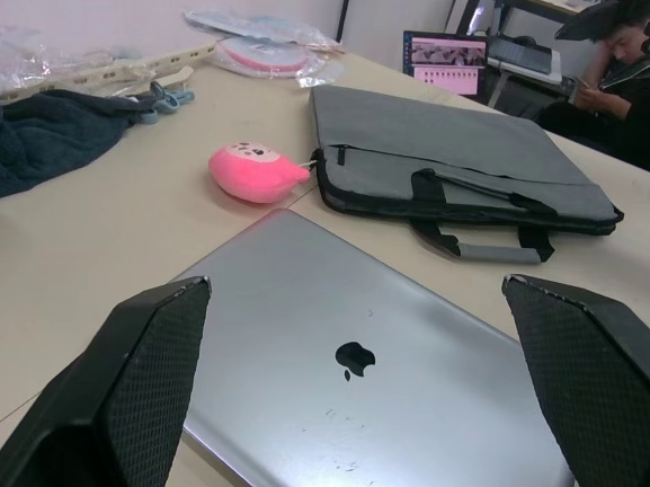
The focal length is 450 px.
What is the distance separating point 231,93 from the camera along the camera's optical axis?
67.9 cm

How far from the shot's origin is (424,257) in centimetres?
45.8

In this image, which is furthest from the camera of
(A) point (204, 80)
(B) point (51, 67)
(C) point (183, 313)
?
(A) point (204, 80)

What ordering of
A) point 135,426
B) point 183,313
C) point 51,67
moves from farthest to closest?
point 51,67 → point 183,313 → point 135,426

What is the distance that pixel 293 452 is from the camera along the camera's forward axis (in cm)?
26.9

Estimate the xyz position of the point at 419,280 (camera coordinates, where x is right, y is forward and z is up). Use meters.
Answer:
(0.092, 0.430, -0.036)

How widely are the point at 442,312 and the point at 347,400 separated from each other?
0.402ft

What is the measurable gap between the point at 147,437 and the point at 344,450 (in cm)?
23.5

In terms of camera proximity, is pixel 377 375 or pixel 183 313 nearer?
pixel 183 313

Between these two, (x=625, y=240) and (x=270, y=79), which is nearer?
(x=625, y=240)

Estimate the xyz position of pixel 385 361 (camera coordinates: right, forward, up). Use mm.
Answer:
(46, 332, -89)

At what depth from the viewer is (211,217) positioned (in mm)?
447

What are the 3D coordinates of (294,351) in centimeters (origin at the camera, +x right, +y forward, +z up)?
(-2.3, 32.8, -8.0)

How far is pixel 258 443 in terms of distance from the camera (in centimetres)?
27.1

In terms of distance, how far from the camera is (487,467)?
11.22 inches

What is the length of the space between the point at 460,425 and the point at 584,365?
26.0 cm

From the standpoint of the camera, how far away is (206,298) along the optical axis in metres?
0.101

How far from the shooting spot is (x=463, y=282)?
440 mm

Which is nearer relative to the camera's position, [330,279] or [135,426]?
[135,426]

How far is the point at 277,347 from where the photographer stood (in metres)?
0.328

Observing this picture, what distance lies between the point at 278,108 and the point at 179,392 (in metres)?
0.627

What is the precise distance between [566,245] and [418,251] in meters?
0.201

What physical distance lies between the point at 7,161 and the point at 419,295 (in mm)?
415
